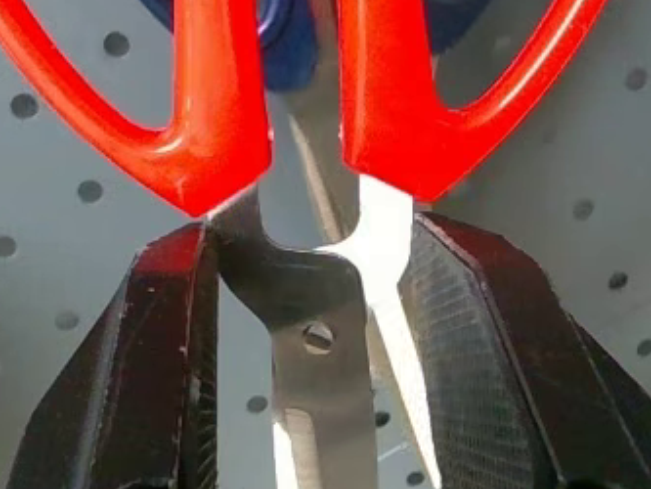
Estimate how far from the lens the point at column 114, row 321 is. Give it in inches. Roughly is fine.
3 in.
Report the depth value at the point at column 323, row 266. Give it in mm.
104 mm.
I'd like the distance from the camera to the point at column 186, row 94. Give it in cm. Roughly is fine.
9 cm.
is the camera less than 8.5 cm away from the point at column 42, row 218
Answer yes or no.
No.
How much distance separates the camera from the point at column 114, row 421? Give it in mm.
66 mm.
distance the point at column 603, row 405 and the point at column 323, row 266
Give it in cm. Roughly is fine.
4 cm.
